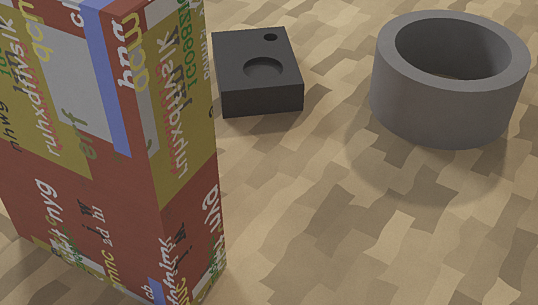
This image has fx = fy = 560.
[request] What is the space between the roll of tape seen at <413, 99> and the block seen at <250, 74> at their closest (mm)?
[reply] 48
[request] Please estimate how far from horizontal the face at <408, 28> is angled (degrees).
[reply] 90
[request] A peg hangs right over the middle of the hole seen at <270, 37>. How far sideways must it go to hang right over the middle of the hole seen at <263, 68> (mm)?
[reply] 42
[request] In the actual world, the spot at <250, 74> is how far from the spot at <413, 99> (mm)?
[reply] 116
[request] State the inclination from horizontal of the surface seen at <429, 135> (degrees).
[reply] 90
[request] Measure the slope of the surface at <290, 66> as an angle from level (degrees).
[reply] 0
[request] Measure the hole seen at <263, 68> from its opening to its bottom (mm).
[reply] 4
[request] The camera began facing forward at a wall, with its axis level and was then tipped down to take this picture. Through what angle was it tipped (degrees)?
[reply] 43
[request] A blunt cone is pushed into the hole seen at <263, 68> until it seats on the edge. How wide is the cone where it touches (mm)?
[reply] 29
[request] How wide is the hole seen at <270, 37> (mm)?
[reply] 11
